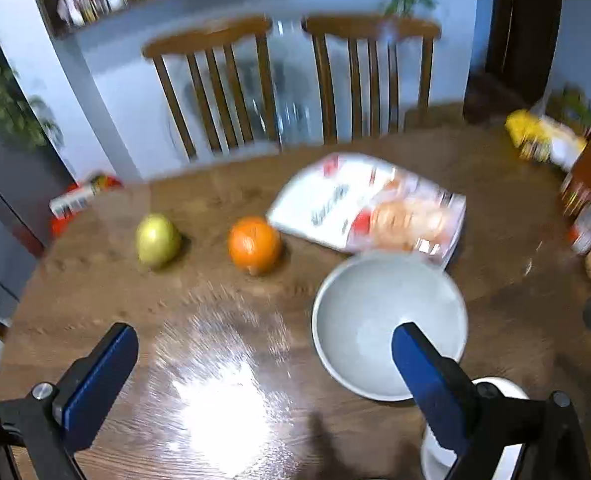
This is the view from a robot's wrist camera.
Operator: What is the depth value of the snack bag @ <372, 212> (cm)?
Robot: The camera is 34.4 centimetres from the snack bag @ <372, 212>.
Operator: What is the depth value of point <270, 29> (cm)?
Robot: The camera is 81.1 centimetres from point <270, 29>.
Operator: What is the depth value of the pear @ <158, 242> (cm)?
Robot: The camera is 34.5 centimetres from the pear @ <158, 242>.
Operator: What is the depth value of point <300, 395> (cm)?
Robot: The camera is 27.0 centimetres from point <300, 395>.
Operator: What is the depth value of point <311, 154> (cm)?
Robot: The camera is 48.9 centimetres from point <311, 154>.
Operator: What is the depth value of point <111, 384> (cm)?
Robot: The camera is 7.7 centimetres from point <111, 384>.
